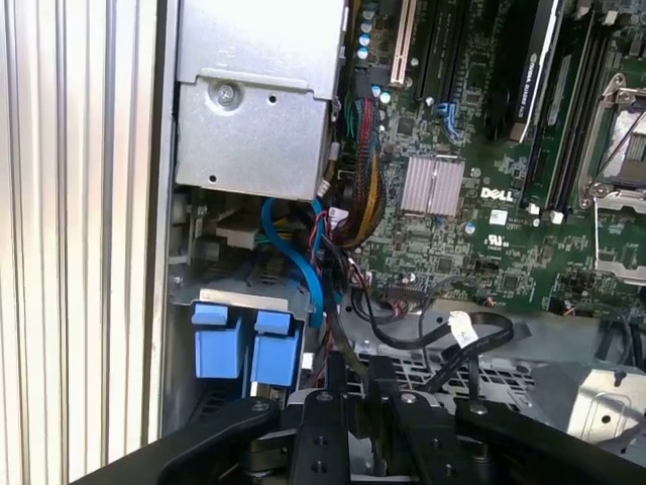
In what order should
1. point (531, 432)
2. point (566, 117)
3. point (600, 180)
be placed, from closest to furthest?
point (531, 432)
point (566, 117)
point (600, 180)

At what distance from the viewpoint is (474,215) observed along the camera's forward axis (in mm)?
323

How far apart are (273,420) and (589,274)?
12.49 inches

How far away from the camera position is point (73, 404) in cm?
39.4

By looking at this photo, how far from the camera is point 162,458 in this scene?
8.3cm

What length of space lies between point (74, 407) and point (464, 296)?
39.3 centimetres

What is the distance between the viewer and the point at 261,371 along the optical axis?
205 mm

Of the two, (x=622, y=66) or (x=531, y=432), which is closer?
(x=531, y=432)

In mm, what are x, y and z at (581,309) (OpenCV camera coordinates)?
(220, 53, 336)

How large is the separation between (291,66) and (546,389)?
29.2cm

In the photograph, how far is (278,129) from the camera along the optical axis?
0.171 m

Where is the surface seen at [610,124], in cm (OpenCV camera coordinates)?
(22.1, -9.4, 30.4)

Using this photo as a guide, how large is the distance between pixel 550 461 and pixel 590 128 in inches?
11.96

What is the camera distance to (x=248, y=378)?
22.6cm

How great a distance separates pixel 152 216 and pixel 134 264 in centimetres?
21.1

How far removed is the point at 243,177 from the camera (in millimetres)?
175

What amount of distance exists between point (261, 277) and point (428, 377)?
182 mm

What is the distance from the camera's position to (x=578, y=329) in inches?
13.98

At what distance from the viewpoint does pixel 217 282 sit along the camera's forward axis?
0.682ft

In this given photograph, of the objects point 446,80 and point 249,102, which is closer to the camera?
point 249,102

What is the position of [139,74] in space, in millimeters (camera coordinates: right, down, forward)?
(-152, -143, 327)

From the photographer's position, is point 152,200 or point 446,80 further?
point 446,80

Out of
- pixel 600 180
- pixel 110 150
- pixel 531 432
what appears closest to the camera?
pixel 531 432
